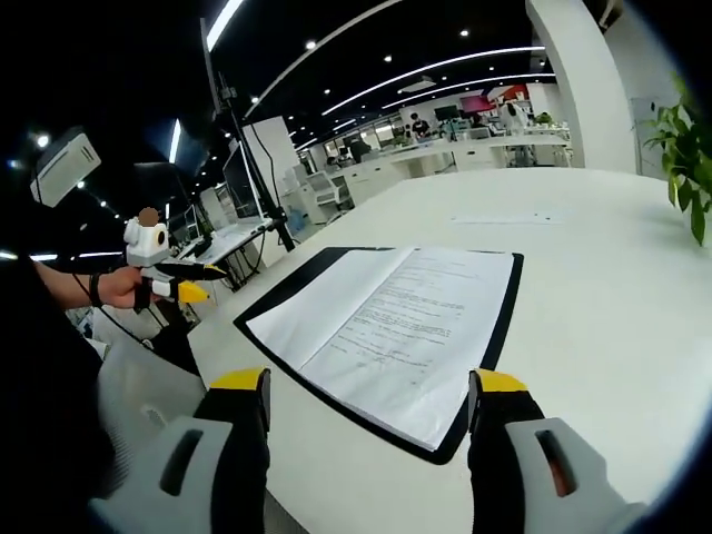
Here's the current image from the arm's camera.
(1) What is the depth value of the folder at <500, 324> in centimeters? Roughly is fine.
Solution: Maybe 23cm.
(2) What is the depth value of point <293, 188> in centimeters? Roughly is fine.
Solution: Maybe 383cm.
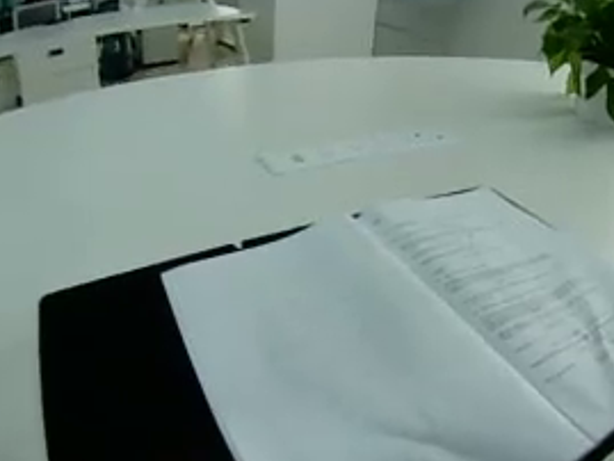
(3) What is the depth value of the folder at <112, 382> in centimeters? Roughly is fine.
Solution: Maybe 29cm.
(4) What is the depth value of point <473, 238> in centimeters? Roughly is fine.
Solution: Maybe 43cm.
